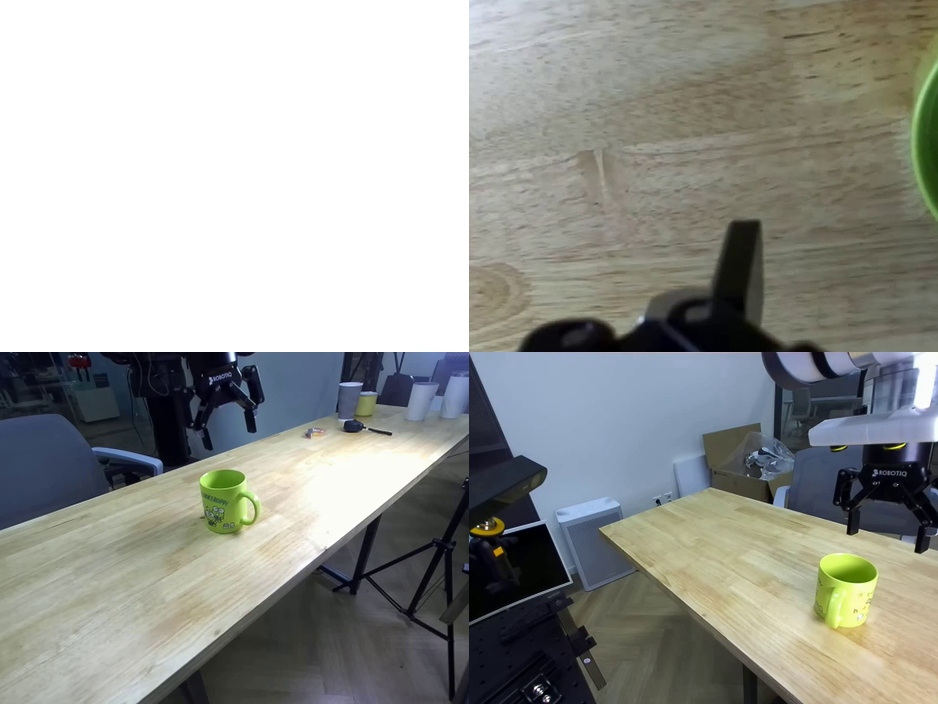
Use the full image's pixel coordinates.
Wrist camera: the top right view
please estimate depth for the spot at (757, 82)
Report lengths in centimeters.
31.0 cm or so.
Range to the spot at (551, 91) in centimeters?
Roughly 34.0 cm.
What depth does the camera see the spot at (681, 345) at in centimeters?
Around 11.1 cm.
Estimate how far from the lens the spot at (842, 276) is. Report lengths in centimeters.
Roughly 32.3 cm from the viewpoint.
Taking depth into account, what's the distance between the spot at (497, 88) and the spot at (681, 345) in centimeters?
About 26.4 cm.
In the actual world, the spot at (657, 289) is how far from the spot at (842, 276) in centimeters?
The distance is about 9.3 cm.
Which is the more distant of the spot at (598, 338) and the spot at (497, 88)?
the spot at (497, 88)
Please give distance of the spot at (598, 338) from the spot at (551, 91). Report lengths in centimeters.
Around 24.3 cm.
